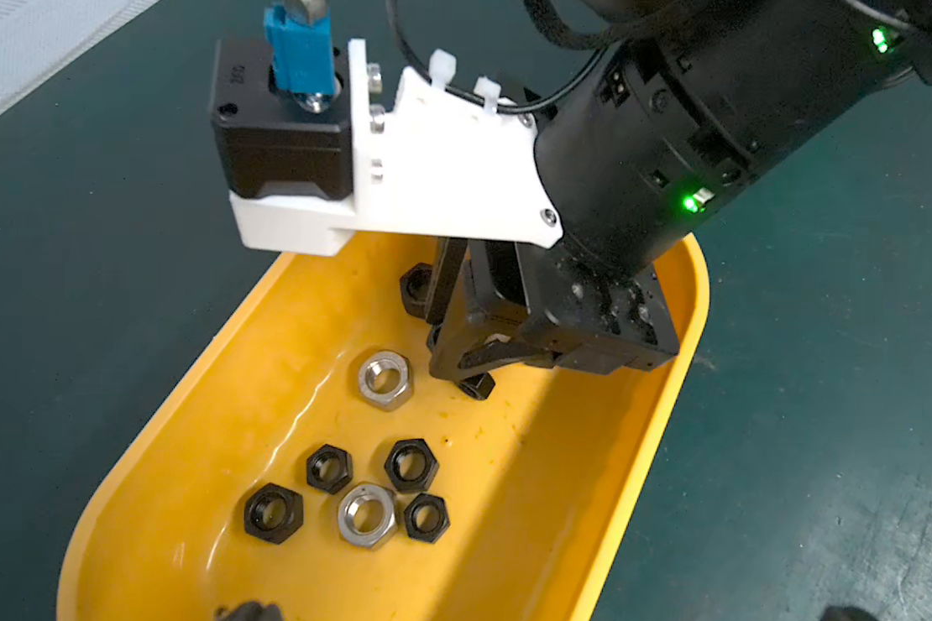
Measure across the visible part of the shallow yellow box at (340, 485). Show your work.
Actual size ≈ 16.5 cm
Edge pixels: (157, 412), (600, 589)
Size in pixels = √((600 - 157)² + (589 - 412)²) = 477 px
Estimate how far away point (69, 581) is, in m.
0.18
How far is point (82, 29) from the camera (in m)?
0.34
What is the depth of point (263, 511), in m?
0.24
